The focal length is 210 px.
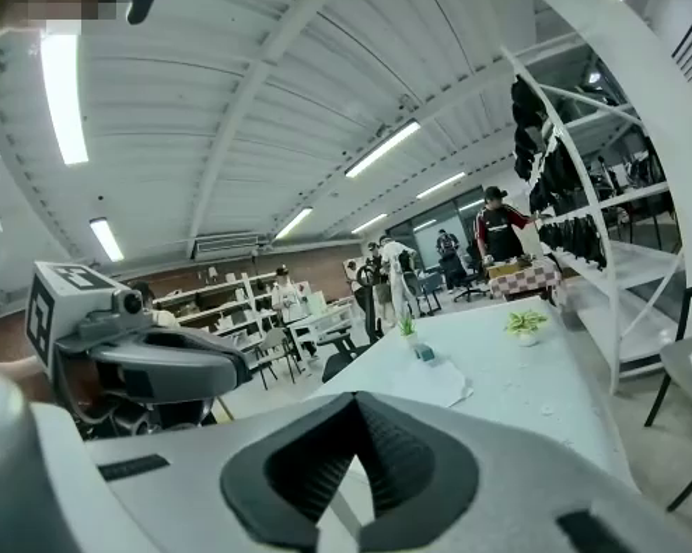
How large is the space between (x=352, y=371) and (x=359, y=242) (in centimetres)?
512.1

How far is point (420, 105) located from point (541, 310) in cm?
286.4

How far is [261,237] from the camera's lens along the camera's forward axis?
4.711 metres

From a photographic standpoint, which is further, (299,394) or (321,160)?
(321,160)

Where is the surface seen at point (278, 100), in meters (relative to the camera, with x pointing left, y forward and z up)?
(0.663, 1.677, 1.715)

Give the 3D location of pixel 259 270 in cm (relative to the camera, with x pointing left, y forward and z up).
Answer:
(194.3, 458.5, 13.8)

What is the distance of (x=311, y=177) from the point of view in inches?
131.19

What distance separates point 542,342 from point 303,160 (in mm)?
3234

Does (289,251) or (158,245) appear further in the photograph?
(289,251)

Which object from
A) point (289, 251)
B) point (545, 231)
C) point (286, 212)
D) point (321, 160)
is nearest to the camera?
point (545, 231)

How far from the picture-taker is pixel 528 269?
5.100ft

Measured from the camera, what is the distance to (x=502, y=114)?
8.190ft

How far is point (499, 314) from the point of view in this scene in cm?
64.5

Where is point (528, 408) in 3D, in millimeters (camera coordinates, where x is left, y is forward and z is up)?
(-283, 227, -201)

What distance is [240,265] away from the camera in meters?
4.455

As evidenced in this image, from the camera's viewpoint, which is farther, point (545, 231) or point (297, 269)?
point (297, 269)

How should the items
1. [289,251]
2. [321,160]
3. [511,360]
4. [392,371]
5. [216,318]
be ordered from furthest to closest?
[289,251] > [216,318] > [321,160] > [392,371] > [511,360]

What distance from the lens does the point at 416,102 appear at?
84.89 inches

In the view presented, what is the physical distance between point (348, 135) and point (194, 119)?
6.055ft

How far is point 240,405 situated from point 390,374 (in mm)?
2754

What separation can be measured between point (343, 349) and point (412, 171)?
161.78 inches

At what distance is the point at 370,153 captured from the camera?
251.5 cm

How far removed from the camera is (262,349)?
9.693 ft
